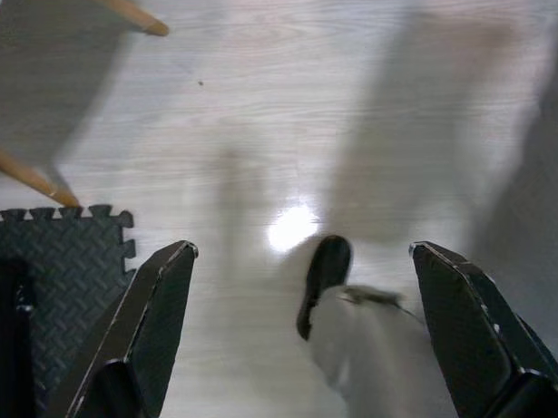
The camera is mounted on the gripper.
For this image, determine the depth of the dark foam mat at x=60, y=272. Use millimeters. 717 mm
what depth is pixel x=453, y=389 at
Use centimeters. 8.3 cm
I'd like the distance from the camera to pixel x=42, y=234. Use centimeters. 71.5 cm
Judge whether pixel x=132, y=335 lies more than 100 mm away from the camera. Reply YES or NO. NO
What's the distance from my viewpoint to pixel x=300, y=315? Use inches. 28.1 in
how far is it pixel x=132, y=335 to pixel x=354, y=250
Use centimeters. 67.3 cm
